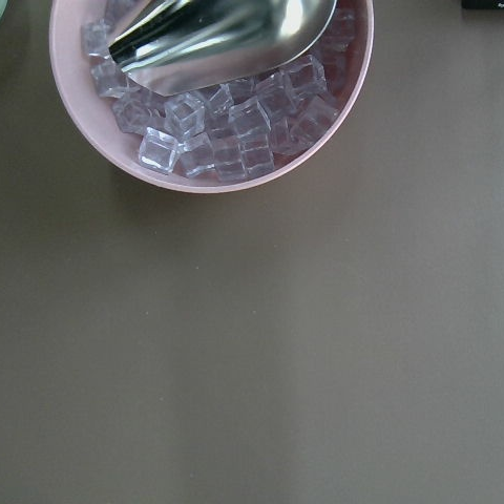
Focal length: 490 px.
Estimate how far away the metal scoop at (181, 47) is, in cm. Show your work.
True span ≈ 13.5 cm
Edges: (109, 47), (309, 47)
Span in the image = 309 − 109 = 200 px
Distance = focal length × true span / span in the image = 490 × 13.5 / 200 = 33.1 cm
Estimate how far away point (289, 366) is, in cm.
39.4
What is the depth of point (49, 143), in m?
0.405
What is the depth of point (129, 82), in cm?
34.1
